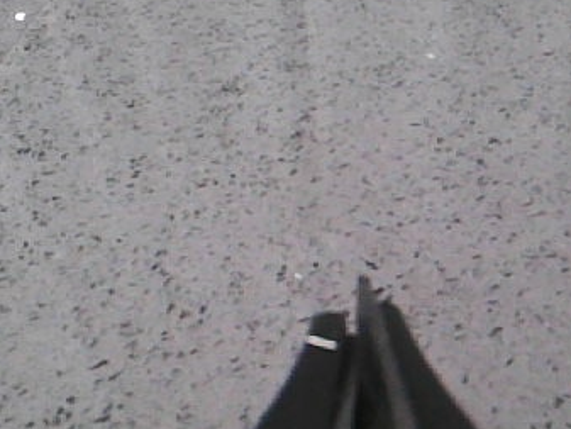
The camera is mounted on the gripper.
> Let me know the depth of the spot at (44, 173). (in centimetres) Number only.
24.1
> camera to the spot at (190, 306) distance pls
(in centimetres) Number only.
19.5
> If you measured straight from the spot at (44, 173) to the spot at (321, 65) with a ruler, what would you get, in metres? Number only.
0.094
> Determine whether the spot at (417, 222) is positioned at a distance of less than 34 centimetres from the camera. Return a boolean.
True
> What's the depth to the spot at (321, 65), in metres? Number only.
0.274
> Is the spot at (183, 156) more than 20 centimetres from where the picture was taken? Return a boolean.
True
